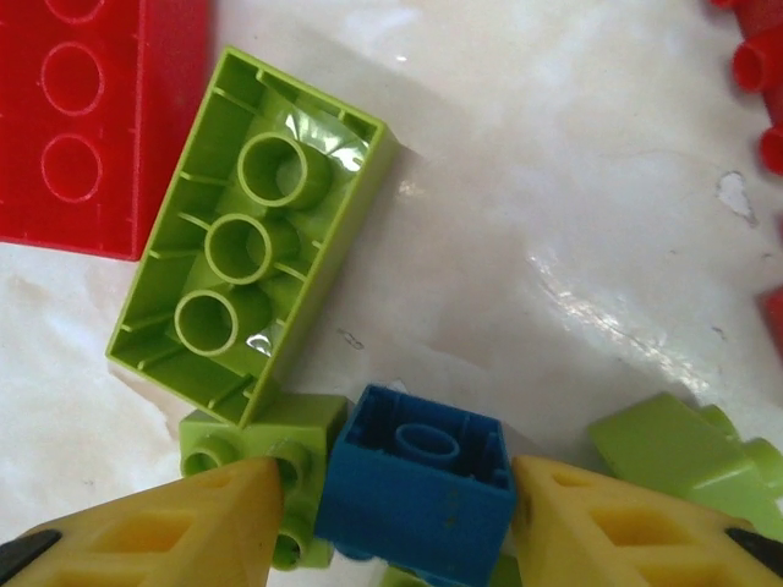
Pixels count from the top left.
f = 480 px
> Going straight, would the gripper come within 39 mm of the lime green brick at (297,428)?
Yes
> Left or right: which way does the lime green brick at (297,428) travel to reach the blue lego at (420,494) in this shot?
right
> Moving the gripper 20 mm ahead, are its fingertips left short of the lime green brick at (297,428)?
No
